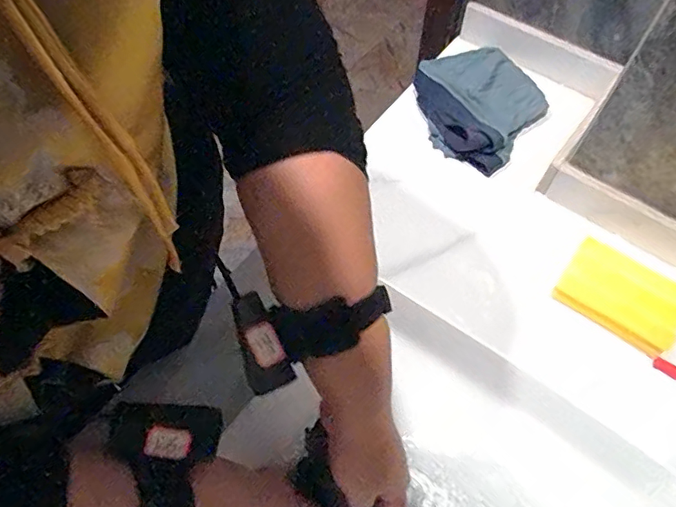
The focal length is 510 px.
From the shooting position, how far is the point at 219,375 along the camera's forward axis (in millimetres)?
472

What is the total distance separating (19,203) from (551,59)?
1.967 feet

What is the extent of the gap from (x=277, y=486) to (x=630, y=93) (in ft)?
1.415

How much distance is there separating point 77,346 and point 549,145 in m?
0.604

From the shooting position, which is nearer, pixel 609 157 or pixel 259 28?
pixel 259 28

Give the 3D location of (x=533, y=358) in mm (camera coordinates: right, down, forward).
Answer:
(178, 95, 466)

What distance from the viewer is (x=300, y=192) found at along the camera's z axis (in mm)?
330

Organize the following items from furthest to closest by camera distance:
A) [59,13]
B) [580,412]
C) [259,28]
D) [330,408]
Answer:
[580,412] > [330,408] > [259,28] > [59,13]

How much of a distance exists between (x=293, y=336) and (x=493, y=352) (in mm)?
209

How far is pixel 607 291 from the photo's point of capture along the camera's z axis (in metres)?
0.478

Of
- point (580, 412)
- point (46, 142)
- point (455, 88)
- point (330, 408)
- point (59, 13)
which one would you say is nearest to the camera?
point (59, 13)

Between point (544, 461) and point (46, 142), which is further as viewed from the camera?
point (544, 461)

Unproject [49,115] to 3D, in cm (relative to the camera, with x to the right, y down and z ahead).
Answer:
(-10.2, -4.9, 18.2)

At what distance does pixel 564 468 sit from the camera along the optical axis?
0.478 meters

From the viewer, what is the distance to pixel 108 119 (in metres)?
0.199

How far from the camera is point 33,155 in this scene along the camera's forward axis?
0.620ft

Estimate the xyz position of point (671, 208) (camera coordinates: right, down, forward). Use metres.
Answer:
(0.309, -0.042, 0.474)

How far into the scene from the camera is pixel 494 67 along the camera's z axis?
589 millimetres

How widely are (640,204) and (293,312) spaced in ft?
1.170

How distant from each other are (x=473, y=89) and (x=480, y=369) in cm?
30.7

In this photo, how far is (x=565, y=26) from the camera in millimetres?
575

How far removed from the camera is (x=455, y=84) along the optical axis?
57.7 centimetres

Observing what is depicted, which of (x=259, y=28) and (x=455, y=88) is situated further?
(x=455, y=88)
